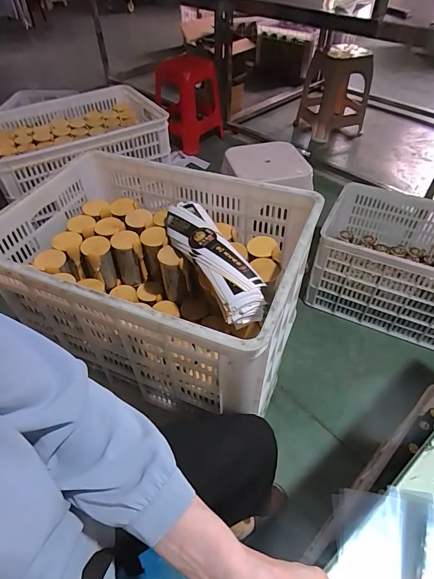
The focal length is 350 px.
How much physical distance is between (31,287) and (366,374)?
1122mm

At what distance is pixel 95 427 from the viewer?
1.116 ft

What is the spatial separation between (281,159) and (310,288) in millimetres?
490

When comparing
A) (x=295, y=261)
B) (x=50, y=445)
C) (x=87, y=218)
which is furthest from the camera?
(x=87, y=218)

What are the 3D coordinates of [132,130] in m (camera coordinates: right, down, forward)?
(-0.276, -0.515, 1.167)

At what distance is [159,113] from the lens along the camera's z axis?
1.241 meters

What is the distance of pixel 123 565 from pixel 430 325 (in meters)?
1.170

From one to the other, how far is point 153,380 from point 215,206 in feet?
1.395

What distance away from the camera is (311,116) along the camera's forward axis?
2.252m

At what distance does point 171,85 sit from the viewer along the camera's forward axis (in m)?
2.478

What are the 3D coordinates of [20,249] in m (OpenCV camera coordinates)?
(-0.431, -0.087, 0.763)

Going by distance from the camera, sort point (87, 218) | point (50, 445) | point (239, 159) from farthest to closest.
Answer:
point (239, 159) → point (87, 218) → point (50, 445)

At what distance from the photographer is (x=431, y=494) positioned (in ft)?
1.442

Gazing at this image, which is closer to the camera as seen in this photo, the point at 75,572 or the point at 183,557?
the point at 183,557

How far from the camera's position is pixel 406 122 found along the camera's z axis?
91.47 inches

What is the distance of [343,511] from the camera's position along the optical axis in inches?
17.45

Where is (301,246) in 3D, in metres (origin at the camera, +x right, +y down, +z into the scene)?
(0.147, -0.074, 0.628)

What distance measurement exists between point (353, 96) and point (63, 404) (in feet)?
8.945

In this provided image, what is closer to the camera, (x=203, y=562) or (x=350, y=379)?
(x=203, y=562)

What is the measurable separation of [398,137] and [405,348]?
147.0cm

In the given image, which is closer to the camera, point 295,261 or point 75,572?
point 75,572

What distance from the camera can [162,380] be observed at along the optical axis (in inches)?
27.92

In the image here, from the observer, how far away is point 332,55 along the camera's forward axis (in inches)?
80.73
